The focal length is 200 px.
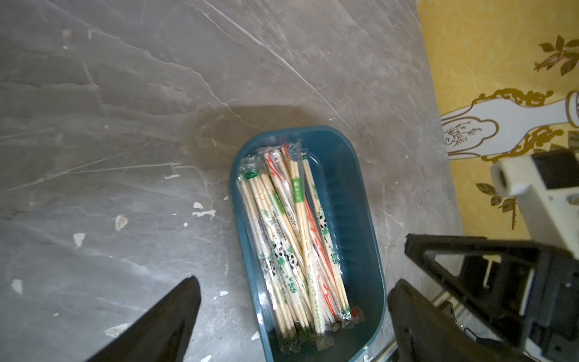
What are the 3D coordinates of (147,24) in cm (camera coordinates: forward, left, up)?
(21.6, 15.3, 15.2)

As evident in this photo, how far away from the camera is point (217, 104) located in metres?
0.243

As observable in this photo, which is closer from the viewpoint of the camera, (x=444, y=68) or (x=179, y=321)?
(x=179, y=321)

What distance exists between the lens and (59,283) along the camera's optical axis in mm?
162

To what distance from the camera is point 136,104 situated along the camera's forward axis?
0.203 meters

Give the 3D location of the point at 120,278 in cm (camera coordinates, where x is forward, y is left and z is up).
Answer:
(18.0, 15.2, -8.5)

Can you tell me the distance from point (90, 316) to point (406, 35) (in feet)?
2.260

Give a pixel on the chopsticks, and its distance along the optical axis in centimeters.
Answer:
(294, 245), 24.3 centimeters

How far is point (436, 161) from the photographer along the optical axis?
480 millimetres

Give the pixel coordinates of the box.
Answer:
[353, 193]

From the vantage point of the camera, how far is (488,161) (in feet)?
1.644

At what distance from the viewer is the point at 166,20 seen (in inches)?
8.89

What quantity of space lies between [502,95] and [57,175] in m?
0.771

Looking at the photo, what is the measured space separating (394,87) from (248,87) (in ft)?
1.080

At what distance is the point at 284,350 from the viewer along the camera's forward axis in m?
0.229

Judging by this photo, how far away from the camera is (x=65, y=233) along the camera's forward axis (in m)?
0.167

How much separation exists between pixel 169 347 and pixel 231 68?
26.2 cm

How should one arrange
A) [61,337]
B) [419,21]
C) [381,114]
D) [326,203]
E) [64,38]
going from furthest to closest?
[419,21], [381,114], [326,203], [64,38], [61,337]

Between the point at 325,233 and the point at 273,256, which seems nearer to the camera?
the point at 273,256
